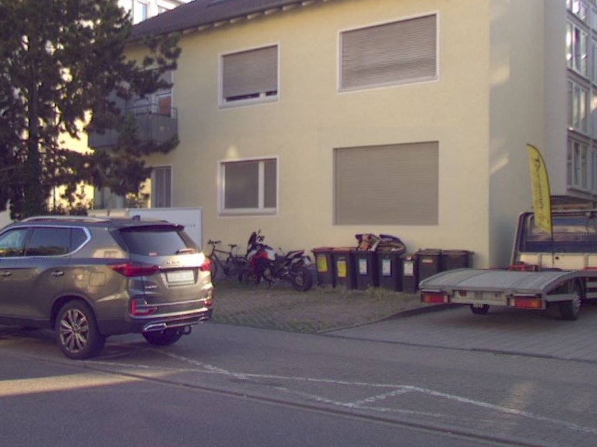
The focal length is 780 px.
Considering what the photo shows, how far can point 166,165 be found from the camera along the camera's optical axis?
24.1 metres

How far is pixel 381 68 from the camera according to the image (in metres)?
20.3

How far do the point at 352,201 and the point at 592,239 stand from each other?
5.73m

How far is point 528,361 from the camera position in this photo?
33.8ft

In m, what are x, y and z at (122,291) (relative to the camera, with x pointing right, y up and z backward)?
(-2.12, -0.81, -9.21)

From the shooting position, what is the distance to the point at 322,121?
69.2ft

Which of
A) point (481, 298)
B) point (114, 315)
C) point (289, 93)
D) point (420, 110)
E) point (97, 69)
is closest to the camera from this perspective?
point (114, 315)

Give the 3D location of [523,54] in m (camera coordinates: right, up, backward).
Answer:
(5.58, 4.17, -20.81)

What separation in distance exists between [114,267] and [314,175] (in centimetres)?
1230

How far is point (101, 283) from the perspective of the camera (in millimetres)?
9286

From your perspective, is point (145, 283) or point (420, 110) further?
point (420, 110)

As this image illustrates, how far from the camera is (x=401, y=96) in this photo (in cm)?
1990

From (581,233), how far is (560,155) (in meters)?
4.70

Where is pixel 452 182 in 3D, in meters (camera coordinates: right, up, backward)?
(3.55, 0.95, -19.15)

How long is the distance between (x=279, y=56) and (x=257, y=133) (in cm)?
218

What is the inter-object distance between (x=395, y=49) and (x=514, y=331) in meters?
9.11

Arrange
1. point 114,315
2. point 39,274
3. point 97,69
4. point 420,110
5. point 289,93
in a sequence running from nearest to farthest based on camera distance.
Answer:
point 114,315 < point 39,274 < point 97,69 < point 420,110 < point 289,93

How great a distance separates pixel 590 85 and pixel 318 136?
8.50 meters

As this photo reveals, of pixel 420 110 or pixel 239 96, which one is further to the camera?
pixel 239 96

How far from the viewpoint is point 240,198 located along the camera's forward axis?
22.6 metres

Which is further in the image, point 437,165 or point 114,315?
point 437,165

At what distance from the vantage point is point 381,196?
20.3 metres

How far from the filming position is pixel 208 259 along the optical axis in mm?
10405
